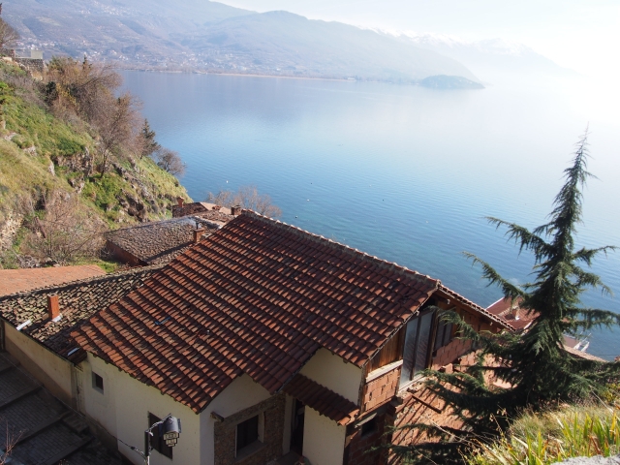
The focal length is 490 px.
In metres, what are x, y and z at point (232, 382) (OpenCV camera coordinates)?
(-1.47, 2.85, 9.25)

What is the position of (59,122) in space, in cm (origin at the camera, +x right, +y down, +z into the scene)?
(-1988, -873, 3853)

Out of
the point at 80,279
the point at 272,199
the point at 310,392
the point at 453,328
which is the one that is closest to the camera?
the point at 310,392

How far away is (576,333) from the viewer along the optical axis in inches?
327

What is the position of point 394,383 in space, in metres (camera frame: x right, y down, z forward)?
(1.74, 3.09, 9.96)

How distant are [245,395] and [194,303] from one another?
256cm

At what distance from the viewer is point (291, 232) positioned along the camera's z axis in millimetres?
12094

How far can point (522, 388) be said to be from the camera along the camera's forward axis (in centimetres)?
854

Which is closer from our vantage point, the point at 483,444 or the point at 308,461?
the point at 483,444

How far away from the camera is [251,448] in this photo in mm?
10180

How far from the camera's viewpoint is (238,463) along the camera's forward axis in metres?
9.80

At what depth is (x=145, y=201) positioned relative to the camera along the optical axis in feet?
134

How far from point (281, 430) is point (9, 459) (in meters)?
5.98

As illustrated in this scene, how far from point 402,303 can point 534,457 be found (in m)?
3.63

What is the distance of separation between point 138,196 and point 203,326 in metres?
32.2

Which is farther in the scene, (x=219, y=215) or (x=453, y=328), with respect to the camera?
(x=219, y=215)

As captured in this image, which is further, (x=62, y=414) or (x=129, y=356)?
(x=62, y=414)

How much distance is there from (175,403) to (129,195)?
32.1 m

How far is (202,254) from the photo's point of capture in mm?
12570

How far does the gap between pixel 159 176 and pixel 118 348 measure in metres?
44.1

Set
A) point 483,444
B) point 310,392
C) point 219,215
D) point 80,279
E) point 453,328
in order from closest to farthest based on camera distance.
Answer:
point 483,444, point 310,392, point 453,328, point 80,279, point 219,215

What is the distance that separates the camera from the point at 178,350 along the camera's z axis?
392 inches

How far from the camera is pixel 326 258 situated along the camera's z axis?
11.0 metres
